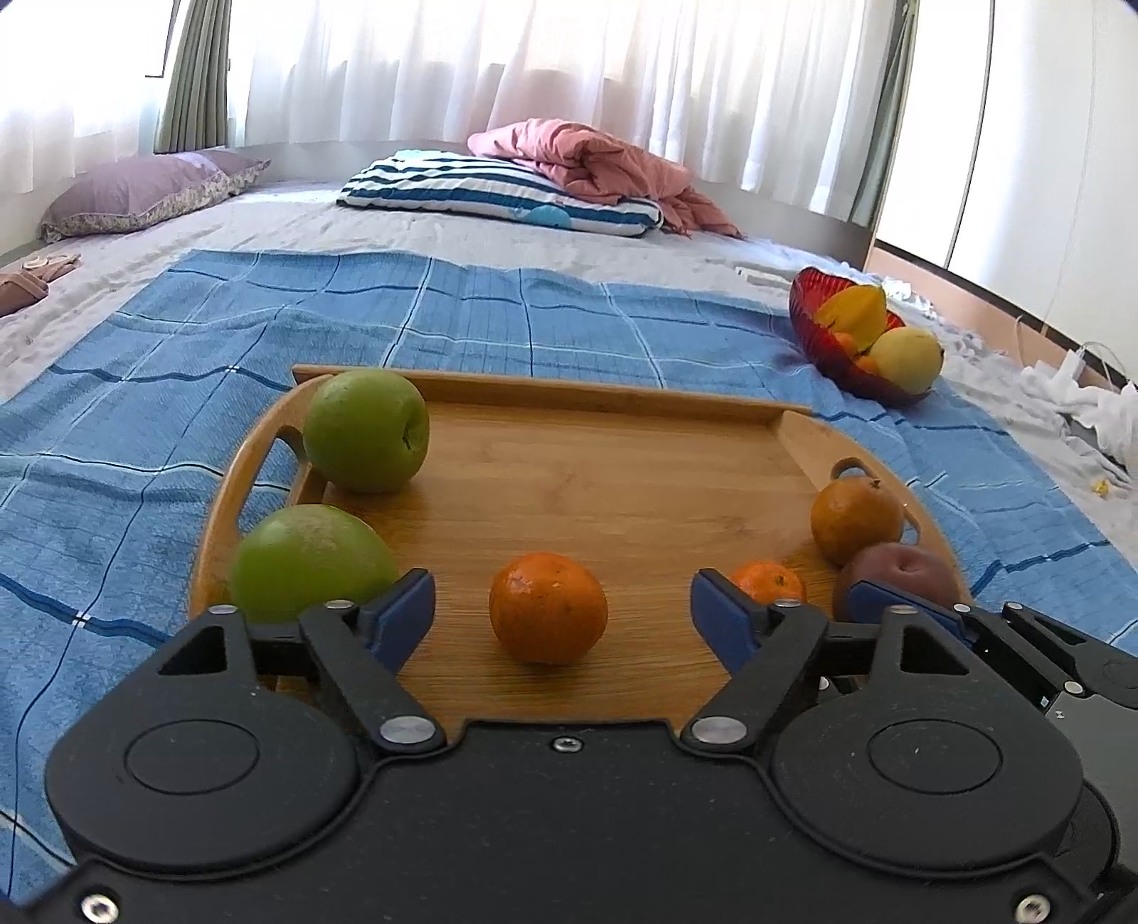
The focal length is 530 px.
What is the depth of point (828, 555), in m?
0.254
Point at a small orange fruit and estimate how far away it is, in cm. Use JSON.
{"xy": [547, 604], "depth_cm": 17.2}
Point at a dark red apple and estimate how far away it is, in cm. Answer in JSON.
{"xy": [910, 569], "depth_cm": 19.3}
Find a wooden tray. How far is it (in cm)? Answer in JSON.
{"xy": [653, 489], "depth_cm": 29.1}
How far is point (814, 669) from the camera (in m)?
0.080
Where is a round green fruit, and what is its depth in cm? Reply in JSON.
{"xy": [306, 556], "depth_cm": 13.9}
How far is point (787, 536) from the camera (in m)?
0.273
